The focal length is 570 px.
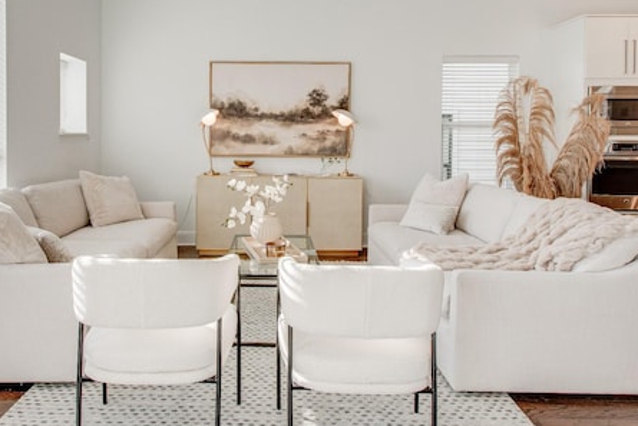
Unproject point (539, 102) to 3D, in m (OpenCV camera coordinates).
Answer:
(2.16, -1.09, 5.80)

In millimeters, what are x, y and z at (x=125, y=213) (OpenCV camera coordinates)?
(-1596, 1, 4631)

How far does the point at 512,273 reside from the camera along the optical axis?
2.69 m

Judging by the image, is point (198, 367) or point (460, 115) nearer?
point (198, 367)

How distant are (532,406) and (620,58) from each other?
3.99 meters

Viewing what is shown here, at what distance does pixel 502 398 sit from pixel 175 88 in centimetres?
442

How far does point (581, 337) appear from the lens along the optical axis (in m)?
2.72

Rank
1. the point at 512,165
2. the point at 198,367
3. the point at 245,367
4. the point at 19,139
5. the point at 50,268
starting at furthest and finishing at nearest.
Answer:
the point at 512,165 > the point at 19,139 > the point at 245,367 > the point at 50,268 > the point at 198,367

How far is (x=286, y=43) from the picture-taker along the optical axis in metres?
5.86

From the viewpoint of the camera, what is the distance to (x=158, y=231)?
4365 millimetres

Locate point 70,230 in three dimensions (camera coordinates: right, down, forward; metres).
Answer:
(-1.86, 0.13, 4.18)

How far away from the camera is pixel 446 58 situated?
603cm

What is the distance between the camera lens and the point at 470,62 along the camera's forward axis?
20.0 feet

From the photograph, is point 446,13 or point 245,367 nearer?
point 245,367

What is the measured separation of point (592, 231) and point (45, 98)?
393 centimetres

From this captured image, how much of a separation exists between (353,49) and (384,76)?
0.43 meters

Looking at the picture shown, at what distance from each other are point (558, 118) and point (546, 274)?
12.1ft

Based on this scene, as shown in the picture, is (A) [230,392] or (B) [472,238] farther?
(B) [472,238]

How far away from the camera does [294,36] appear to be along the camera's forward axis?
586 centimetres

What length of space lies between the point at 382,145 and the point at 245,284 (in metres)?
3.39

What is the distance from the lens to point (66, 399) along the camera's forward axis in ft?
8.25

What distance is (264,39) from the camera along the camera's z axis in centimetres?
585

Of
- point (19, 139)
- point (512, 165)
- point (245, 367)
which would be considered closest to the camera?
point (245, 367)
